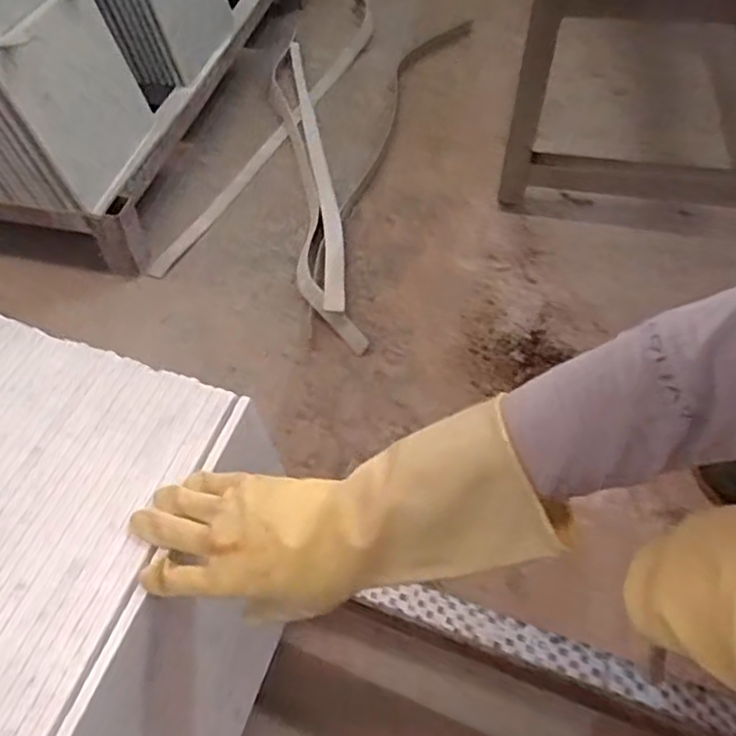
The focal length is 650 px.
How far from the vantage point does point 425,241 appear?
4.237 ft

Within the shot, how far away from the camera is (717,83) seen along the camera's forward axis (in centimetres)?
145.2

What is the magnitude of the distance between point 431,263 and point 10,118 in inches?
31.01

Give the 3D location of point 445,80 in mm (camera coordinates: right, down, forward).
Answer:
(213, -798, 1751)

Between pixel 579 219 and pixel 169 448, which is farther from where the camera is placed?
pixel 579 219

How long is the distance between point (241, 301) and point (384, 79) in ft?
2.600

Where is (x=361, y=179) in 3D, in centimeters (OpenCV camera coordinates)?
(-1.5, -41.8, 140.2)

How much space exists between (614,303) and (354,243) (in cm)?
48.5

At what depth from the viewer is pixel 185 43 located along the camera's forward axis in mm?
1317

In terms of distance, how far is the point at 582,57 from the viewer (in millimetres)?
1585

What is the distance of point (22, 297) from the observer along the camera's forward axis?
117.1cm

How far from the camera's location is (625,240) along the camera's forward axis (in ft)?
4.317

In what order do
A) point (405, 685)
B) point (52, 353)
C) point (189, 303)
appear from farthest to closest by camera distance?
point (189, 303)
point (405, 685)
point (52, 353)

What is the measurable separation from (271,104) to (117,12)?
0.474 meters

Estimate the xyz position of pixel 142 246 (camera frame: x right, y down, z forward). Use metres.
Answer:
(-0.445, -0.240, 1.227)

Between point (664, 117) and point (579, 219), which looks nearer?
point (579, 219)

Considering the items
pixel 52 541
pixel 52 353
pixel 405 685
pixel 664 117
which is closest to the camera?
pixel 52 541

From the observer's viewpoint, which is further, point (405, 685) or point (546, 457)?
point (405, 685)

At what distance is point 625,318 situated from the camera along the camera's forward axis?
1.193 meters

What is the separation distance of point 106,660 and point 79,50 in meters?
1.039

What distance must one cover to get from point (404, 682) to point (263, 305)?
640 mm

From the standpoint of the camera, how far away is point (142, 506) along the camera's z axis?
0.484m

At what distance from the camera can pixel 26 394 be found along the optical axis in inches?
21.63
